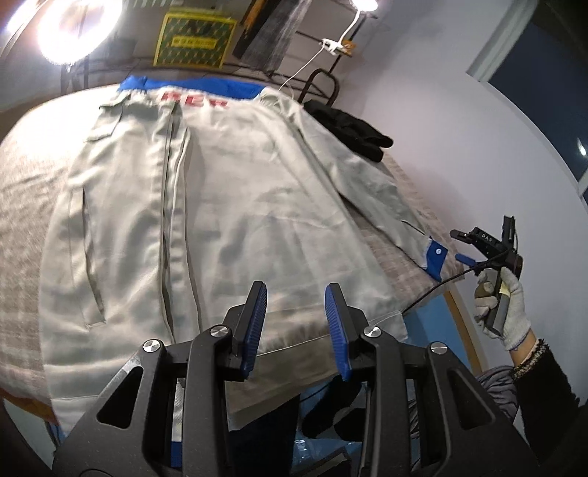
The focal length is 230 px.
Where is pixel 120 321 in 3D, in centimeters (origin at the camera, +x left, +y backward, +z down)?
(13.8, -12.9, 7.0)

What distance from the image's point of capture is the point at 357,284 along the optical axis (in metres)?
0.278

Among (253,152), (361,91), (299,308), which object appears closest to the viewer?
(299,308)

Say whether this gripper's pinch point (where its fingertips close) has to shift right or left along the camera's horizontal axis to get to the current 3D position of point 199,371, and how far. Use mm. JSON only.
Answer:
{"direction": "left", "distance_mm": 30}

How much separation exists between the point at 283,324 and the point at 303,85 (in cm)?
155.6

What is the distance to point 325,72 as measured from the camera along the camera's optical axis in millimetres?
1126

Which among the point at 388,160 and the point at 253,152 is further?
the point at 388,160

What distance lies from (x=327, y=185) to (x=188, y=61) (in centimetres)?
92.7

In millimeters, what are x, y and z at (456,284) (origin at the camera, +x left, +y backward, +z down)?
(-872, -953, 273)

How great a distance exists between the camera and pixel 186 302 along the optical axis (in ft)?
0.559

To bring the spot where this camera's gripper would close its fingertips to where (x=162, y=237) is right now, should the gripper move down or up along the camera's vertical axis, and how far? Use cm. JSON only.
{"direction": "up", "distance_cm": 3.0}

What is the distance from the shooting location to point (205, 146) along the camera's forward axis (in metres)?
0.319

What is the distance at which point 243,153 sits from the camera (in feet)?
1.141

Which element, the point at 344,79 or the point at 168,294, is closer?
the point at 168,294

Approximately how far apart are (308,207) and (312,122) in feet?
0.773

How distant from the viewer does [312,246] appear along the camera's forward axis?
0.945 feet

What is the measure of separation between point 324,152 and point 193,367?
15.91 inches

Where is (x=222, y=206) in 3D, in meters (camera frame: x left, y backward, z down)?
(0.089, -0.267, -0.033)

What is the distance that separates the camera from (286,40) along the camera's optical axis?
729 mm

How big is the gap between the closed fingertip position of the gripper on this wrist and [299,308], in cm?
10.8

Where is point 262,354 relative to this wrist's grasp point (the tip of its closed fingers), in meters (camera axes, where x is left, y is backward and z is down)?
(0.028, -0.050, 0.074)

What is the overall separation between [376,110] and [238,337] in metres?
1.608

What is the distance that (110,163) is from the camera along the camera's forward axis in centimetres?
20.4

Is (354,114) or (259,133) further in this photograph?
(354,114)

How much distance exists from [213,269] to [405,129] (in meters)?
1.368

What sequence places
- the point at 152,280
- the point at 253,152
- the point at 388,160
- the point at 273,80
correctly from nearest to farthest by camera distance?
1. the point at 152,280
2. the point at 253,152
3. the point at 388,160
4. the point at 273,80

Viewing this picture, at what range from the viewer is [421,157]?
1082 mm
